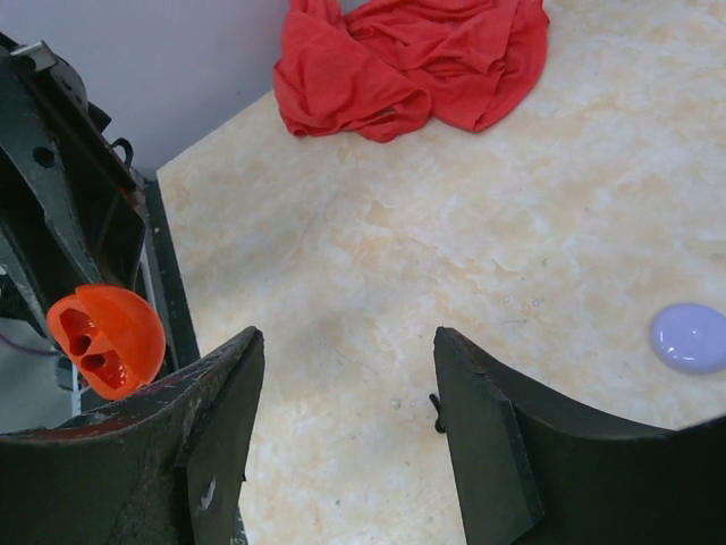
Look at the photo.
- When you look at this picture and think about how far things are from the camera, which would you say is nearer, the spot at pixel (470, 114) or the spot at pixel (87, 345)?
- the spot at pixel (87, 345)
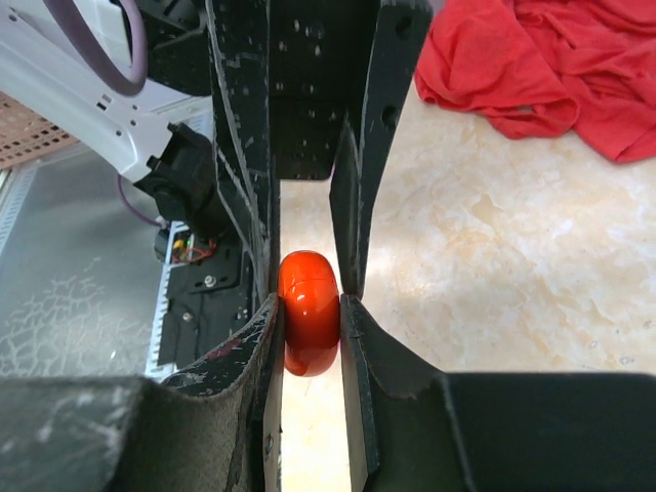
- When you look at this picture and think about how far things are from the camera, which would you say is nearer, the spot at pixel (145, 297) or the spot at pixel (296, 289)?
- the spot at pixel (296, 289)
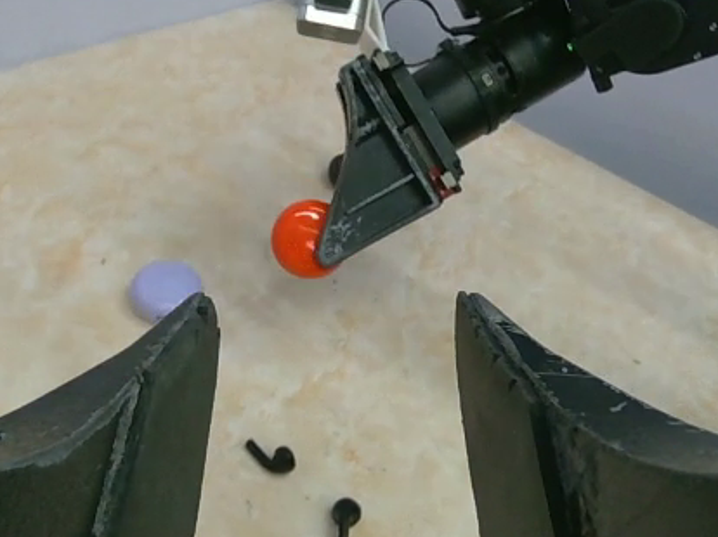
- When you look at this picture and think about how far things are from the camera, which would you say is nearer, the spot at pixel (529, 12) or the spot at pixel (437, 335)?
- the spot at pixel (529, 12)
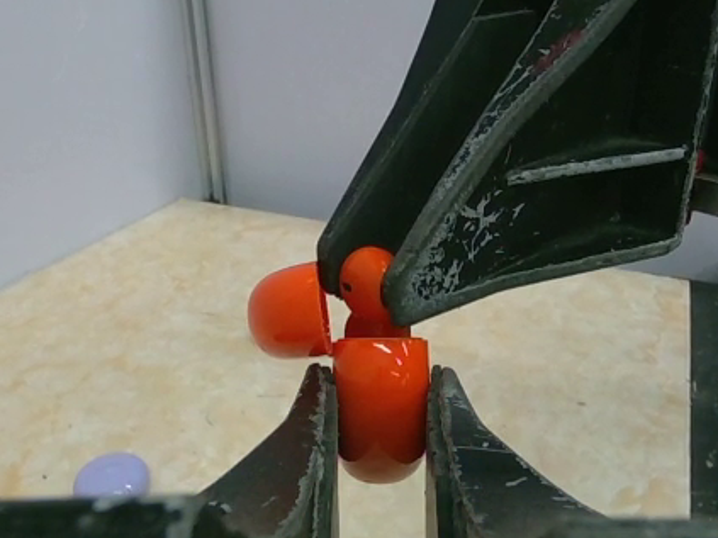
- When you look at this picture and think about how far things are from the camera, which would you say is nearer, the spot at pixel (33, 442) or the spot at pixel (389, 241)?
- the spot at pixel (389, 241)
